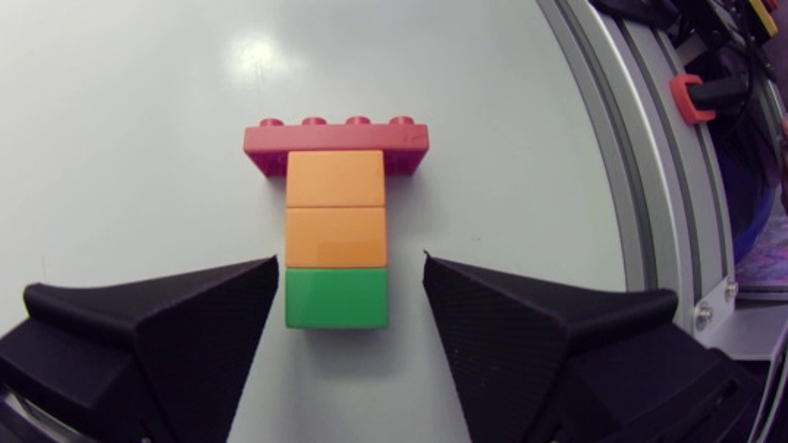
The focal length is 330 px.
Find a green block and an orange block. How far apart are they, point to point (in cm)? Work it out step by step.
Green block: pixel (336, 297), depth: about 10.4 cm
Orange block: pixel (336, 236), depth: about 11.0 cm
Gap in the image plane: about 1.9 cm
Depth gap = 11.0 - 10.4 = 0.6 cm
Straight-line distance = sqrt(gap in the image plane^2 + depth gap^2) = sqrt(1.9^2 + 0.6^2) = 2.0 cm
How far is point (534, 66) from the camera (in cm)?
15.7
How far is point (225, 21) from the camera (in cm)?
16.5
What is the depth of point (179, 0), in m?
0.172
